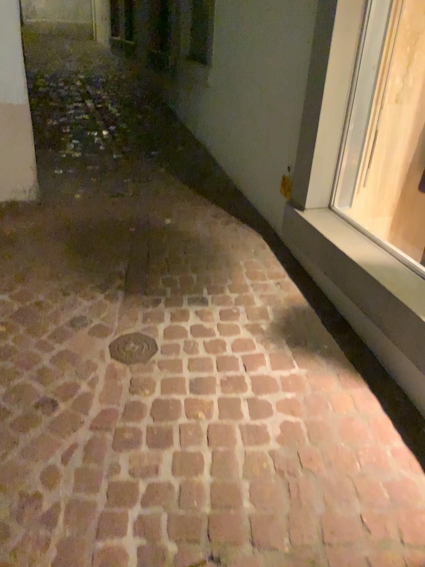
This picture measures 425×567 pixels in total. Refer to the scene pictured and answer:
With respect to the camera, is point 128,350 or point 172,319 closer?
point 128,350

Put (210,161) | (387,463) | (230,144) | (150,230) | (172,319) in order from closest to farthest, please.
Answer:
(387,463) < (172,319) < (150,230) < (230,144) < (210,161)

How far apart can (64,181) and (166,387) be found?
209cm

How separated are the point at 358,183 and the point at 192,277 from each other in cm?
104

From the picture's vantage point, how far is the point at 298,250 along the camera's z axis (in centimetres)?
257

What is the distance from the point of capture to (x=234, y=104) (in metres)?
3.38

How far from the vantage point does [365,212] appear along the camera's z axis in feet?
8.66

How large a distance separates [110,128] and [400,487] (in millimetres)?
4063

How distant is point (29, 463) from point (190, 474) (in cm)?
49

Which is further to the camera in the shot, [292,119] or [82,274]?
[292,119]

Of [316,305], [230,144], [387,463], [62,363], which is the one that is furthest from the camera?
[230,144]

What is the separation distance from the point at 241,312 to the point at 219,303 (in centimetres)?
12

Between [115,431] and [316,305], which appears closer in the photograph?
[115,431]

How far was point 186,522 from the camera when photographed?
4.29 feet

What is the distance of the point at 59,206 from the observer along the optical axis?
116 inches

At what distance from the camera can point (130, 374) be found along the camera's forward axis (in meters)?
1.79

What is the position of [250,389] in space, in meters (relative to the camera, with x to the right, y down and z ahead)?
(0.14, 0.42, 1.74)

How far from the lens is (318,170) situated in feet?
7.83

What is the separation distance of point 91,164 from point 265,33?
1.67 meters

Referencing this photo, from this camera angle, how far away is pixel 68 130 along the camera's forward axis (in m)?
4.37

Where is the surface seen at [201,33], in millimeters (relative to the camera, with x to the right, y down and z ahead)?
(-89, -2124, 4090)

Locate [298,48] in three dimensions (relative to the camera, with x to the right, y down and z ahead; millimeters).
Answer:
(449, -1177, 2420)

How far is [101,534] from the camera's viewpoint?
1270 millimetres
